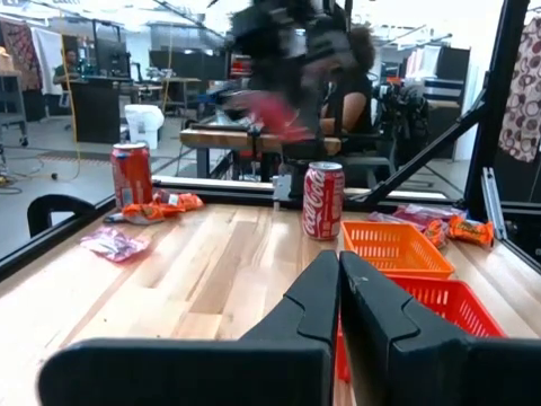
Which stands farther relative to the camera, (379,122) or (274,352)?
(379,122)

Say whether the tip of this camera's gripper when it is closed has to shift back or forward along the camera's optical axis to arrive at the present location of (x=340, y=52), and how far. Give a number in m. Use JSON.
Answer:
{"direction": "forward", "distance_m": 0.320}

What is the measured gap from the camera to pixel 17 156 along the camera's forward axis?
470.4 centimetres

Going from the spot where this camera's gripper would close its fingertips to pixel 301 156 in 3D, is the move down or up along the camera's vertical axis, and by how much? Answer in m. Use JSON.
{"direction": "up", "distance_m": 0.116}

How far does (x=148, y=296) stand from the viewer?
450 mm

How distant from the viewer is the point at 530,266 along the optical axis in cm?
53.4

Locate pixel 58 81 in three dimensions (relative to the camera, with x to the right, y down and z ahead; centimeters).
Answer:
(-280.0, -160.8, 513.1)

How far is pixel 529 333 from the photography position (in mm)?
383

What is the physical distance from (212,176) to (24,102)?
15.061 feet

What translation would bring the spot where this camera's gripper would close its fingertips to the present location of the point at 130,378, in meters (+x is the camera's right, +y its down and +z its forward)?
(-0.035, -0.003, -0.071)

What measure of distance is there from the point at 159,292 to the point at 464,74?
4834 millimetres

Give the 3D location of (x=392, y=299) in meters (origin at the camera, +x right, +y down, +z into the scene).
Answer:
(0.024, 0.019, 0.071)

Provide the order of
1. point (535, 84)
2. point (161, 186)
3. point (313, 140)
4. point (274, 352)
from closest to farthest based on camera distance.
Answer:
point (274, 352) < point (313, 140) < point (161, 186) < point (535, 84)

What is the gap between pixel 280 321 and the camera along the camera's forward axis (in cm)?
6.4

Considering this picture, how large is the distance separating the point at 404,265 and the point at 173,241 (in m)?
0.359

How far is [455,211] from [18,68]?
5.886 metres

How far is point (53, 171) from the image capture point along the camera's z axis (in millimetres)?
4124

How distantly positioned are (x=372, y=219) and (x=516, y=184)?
3051 mm

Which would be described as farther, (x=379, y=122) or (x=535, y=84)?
(x=535, y=84)

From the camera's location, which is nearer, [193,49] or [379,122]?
[379,122]

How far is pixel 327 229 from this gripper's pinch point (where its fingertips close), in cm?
50.1

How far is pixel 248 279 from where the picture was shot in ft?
1.610

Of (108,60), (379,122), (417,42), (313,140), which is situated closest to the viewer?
(313,140)

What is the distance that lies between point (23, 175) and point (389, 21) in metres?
4.313

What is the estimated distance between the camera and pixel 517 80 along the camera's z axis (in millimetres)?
3137

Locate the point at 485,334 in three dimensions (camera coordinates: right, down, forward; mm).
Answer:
(196, 120, 312)

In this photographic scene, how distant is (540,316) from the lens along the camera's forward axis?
0.413 m
